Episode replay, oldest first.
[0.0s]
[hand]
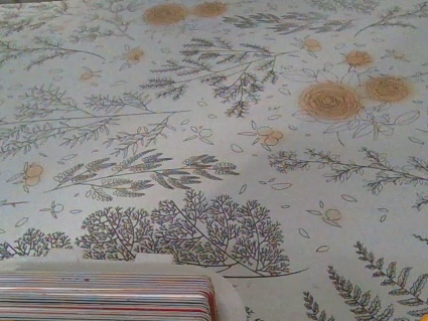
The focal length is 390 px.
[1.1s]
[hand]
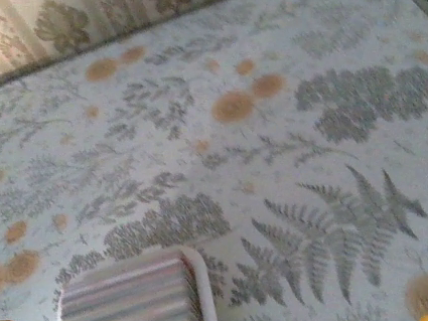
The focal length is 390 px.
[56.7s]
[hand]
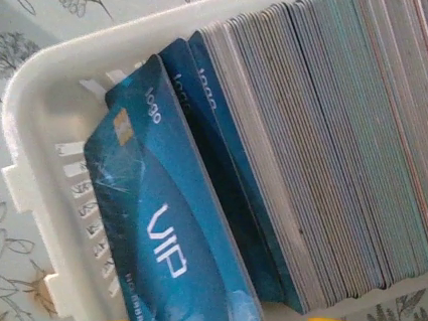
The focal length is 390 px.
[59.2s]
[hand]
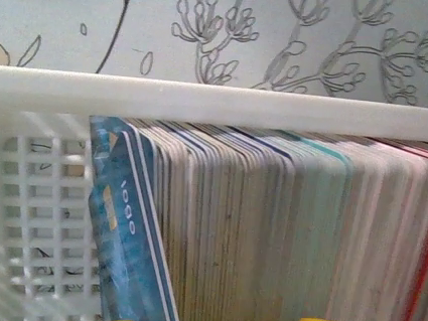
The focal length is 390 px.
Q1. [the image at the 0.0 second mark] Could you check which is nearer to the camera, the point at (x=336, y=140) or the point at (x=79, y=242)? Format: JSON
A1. {"value": "point at (x=79, y=242)"}

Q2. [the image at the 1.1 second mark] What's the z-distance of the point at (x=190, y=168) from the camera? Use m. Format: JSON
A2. {"value_m": 0.357}

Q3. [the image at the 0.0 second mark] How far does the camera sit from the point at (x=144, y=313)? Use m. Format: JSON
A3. {"value_m": 0.114}

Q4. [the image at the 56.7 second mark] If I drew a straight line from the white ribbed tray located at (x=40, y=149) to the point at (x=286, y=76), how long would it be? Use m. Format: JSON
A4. {"value_m": 0.073}

